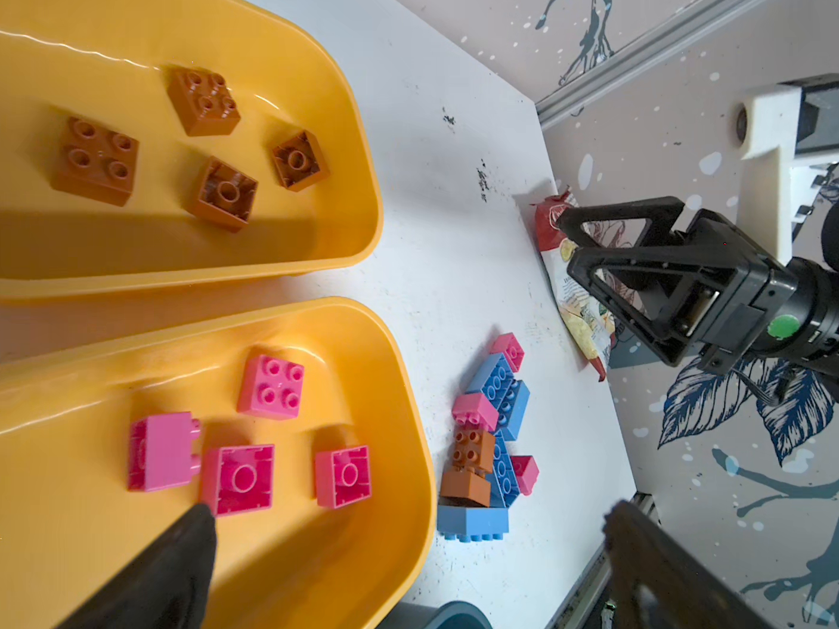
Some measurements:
[request] If a text caption were centered exactly between the small brown lego @ x=99, y=152 and the studded pink cube @ x=274, y=378, on which side of the caption would the studded pink cube @ x=274, y=378 be: right or left?
[reply] right
[request] If the studded pink cube @ x=274, y=378 and the small brown lego @ x=99, y=152 got mixed up and traded places, where would the studded pink cube @ x=274, y=378 sit relative to the small brown lego @ x=99, y=152 afterward, right or left?
[reply] left
[request] If this photo were flipped upside down, would the studded pink cube @ x=274, y=378 appear above the small brown lego @ x=99, y=152?
[reply] yes
[request] If this image were spun half a turn, would the gripper appear right of the pink lego @ x=163, y=459?
[reply] no
[request] Suppose the picture is drawn on a screen starting at its top row. Which shows up first, the studded pink cube @ x=274, y=378 or the small brown lego @ x=99, y=152?
[reply] the small brown lego
